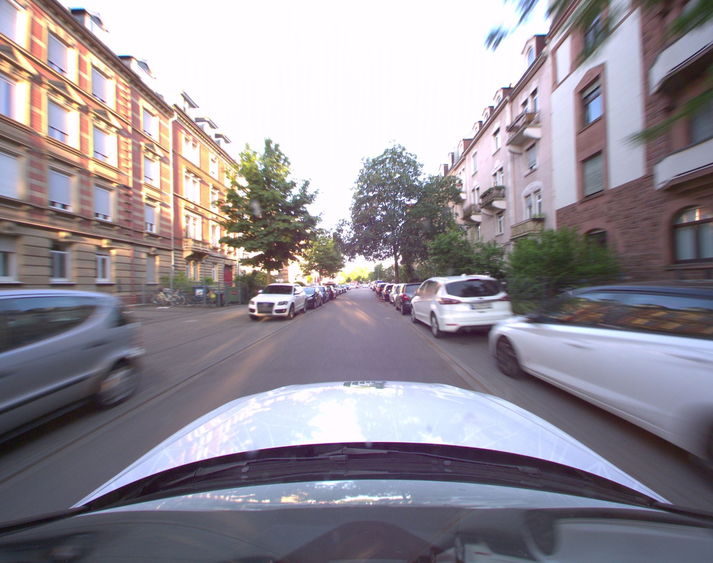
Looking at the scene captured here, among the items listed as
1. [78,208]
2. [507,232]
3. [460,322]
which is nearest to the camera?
[460,322]

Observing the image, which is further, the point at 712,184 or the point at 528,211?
the point at 528,211

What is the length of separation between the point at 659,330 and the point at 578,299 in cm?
78

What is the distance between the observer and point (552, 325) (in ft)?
10.9

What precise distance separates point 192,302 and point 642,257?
23974 millimetres

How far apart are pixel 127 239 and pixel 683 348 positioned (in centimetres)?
2353

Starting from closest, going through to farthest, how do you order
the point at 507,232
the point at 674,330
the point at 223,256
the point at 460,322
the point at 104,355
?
the point at 674,330 < the point at 104,355 < the point at 460,322 < the point at 507,232 < the point at 223,256

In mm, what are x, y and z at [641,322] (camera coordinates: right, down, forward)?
(2581, 384, 2464)

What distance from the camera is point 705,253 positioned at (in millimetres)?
9231

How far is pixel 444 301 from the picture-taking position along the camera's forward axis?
6711 millimetres

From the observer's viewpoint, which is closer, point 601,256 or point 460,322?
point 460,322

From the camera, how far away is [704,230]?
9309mm

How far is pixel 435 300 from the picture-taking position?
7195 mm

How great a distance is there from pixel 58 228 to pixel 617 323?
2066 centimetres

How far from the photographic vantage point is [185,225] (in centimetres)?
2353

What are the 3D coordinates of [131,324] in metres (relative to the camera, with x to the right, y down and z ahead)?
(-3.41, 0.65, 3.96)

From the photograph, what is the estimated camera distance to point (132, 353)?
3837 mm

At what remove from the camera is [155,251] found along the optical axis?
64.3ft

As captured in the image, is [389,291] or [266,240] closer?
[266,240]

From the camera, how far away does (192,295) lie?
17.6 meters

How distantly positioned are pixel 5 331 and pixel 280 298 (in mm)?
9311

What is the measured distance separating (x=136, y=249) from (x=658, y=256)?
91.4ft

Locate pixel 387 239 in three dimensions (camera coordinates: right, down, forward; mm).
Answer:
(2431, -3740, 24663)
